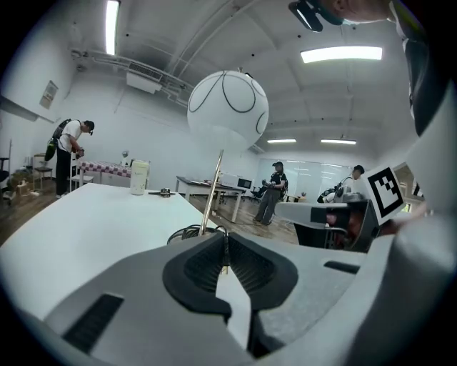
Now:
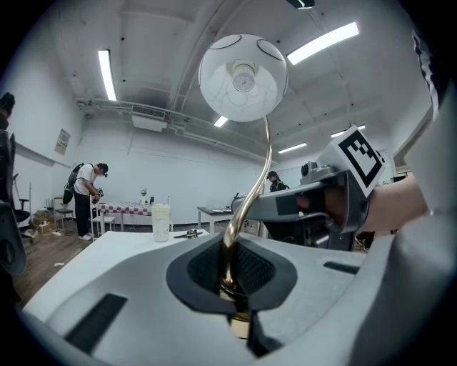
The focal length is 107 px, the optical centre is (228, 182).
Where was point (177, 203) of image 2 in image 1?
[157, 170]
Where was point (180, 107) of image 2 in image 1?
[179, 72]
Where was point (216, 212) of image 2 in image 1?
[193, 183]
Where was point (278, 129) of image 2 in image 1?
[273, 119]
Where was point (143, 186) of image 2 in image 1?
[126, 147]
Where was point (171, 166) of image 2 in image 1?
[156, 132]
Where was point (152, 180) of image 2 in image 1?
[135, 143]
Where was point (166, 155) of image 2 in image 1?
[153, 119]
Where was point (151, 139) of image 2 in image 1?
[142, 99]
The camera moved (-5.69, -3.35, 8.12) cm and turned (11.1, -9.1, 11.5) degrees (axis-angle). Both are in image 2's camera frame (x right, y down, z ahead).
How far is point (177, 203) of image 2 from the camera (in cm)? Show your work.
In image 1: (157, 170)
Lens distortion: too large to triangulate
Estimated depth ≈ 310.5 cm
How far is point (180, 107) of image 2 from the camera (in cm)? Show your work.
In image 1: (179, 72)
Lens distortion: too large to triangulate
Estimated depth ≈ 262.4 cm
